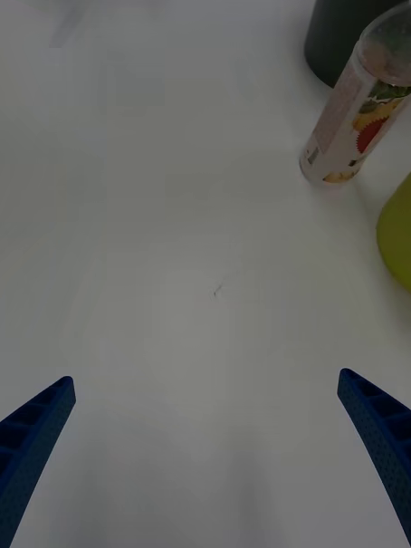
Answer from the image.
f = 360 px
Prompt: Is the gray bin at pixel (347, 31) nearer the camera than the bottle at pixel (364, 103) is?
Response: nope

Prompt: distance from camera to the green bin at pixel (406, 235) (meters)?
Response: Maybe 0.346 m.

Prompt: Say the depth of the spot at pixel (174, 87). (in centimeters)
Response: I'd estimate 44.9 cm.

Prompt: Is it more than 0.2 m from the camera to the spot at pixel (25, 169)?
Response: yep

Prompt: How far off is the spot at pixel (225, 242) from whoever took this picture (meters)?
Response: Estimated at 0.375 m.

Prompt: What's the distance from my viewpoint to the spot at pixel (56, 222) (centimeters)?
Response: Its depth is about 35.8 cm.

